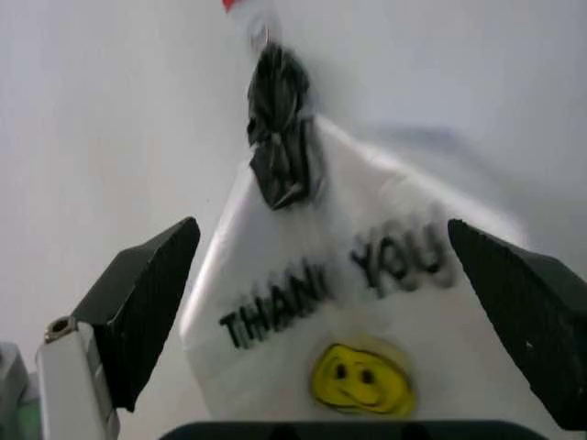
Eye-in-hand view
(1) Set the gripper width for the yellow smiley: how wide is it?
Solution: around 0.063 meters
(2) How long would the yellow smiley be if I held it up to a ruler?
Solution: around 0.101 meters
